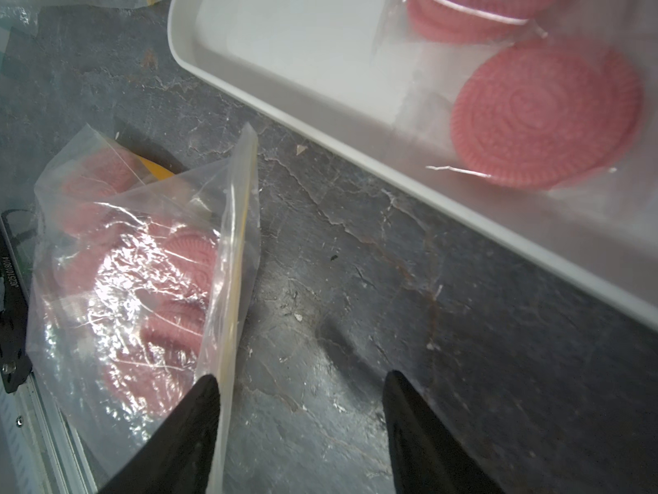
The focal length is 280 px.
To be level with the white tray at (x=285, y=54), the gripper must still advance 0.100 meters.
In the gripper's frame, the white tray sits relative to its pointing line, up or down, at 0.103 meters up.
The left/right gap between the gripper fingers and the white tray measures 0.007 meters to the left.
